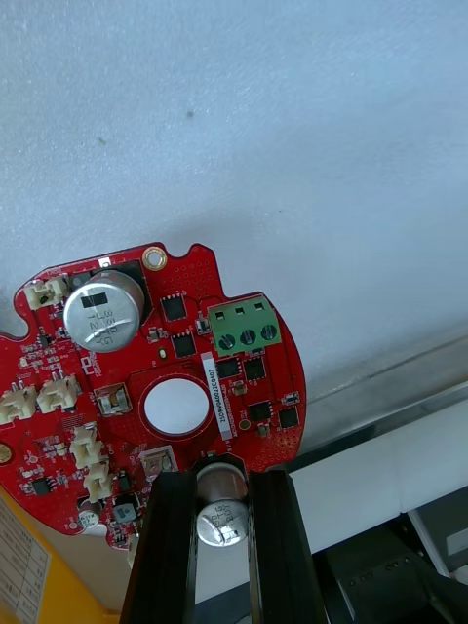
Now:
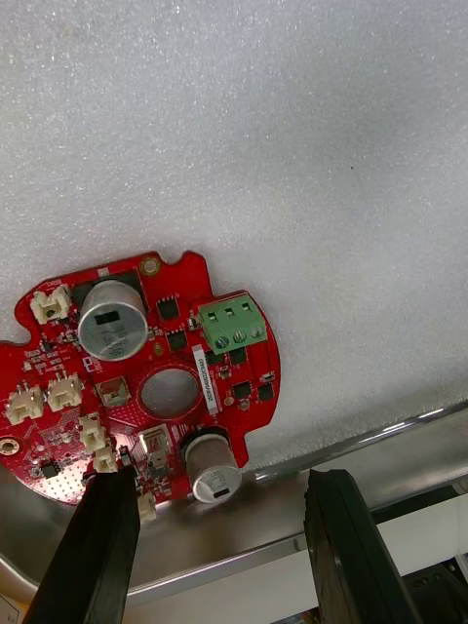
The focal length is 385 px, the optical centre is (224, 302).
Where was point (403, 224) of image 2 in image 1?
[315, 246]
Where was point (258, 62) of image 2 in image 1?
[216, 154]
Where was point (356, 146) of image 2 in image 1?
[279, 199]
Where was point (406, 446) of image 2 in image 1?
[335, 403]
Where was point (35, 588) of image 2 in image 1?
hidden
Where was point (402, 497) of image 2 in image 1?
[331, 436]
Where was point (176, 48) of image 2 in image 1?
[168, 148]
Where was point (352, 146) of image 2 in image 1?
[277, 199]
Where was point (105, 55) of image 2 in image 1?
[127, 153]
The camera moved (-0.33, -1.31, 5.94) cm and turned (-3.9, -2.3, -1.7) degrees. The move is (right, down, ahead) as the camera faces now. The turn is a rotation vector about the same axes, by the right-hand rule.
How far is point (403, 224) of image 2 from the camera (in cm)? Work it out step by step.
In image 1: (315, 246)
Lens distortion: small
With the camera's turn undone = (315, 246) rotated by (3.9, 2.3, 1.7) degrees = (335, 221)
Disparity in x = 335 - 403 = -68 px
Pixels from centre = 335 - 224 = 111 px
Depth = (focal length * move right - pixels from centre * move ahead) / disparity = (385 * (-0.33) - 111 * 5.94) / (-68) = (-127.05 - 659.34) / (-68) = -786.39 / (-68) = 11.6 cm
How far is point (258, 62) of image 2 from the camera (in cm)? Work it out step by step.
In image 1: (216, 154)
Lens distortion: small
With the camera's turn undone = (216, 154) rotated by (3.9, 2.3, 1.7) degrees = (236, 123)
Disparity in y = 123 - 62 = 61 px
Pixels from centre = 123 - 302 = -179 px
Depth = (focal length * move down - pixels from centre * move ahead) / disparity = (385 * (-1.31) - (-179) * 5.94) / 61 = (-504.35 - (-1063.26)) / 61 = 558.91 / 61 = 9.2 cm
